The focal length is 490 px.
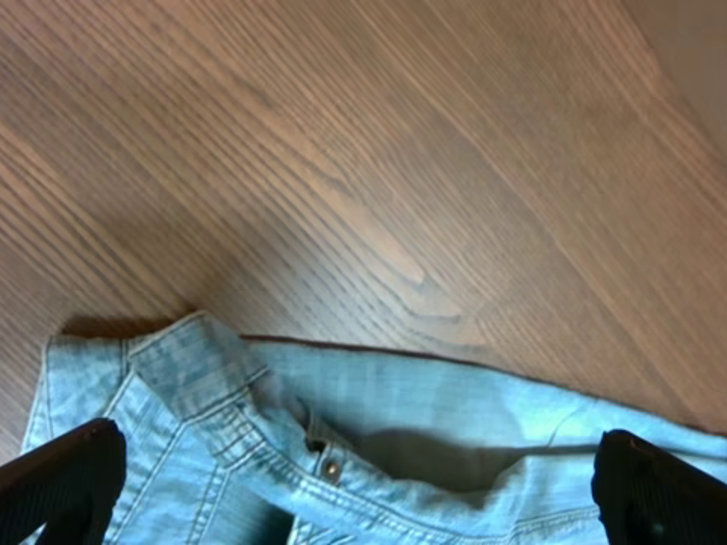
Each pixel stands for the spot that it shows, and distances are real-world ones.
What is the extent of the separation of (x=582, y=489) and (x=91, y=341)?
0.355m

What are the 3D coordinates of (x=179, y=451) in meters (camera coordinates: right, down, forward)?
(-0.103, 0.100, 0.273)

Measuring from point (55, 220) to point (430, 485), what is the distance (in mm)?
288

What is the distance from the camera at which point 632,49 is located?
373 millimetres

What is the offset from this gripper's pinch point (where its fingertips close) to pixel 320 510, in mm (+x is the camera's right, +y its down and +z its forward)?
(-24, 104, 189)

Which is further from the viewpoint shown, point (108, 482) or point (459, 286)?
point (459, 286)

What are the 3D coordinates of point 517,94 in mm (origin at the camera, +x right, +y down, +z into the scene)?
(109, -126, 348)

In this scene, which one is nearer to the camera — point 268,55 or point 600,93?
point 268,55

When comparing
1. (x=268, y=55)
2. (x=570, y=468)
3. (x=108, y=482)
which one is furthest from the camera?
(x=570, y=468)

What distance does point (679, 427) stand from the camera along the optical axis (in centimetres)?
39.6

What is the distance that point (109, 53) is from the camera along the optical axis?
10.89 inches

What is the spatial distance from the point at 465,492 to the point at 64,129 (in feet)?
1.114

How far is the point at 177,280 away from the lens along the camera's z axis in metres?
0.290

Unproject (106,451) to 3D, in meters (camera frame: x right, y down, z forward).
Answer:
(-0.047, 0.033, 0.090)

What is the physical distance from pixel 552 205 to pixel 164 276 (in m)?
0.269

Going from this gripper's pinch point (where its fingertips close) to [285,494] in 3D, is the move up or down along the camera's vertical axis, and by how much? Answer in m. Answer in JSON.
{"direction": "down", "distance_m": 0.091}

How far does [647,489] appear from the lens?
7.8cm

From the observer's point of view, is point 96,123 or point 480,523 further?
point 480,523

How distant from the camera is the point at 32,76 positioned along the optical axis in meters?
0.267

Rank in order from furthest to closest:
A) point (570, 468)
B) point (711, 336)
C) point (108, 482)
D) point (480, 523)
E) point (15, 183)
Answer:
point (711, 336)
point (570, 468)
point (480, 523)
point (15, 183)
point (108, 482)

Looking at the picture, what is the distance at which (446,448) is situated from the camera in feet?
1.118

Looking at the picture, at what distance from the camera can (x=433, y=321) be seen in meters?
0.335

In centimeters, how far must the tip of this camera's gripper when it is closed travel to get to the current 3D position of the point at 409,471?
26.2

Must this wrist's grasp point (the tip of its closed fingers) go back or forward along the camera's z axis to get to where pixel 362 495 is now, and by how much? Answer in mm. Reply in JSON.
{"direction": "forward", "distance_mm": 192}

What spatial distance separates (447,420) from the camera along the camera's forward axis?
1.117 ft

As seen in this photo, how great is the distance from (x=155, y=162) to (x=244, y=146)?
2.06 inches

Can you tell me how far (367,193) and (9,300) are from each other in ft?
0.702
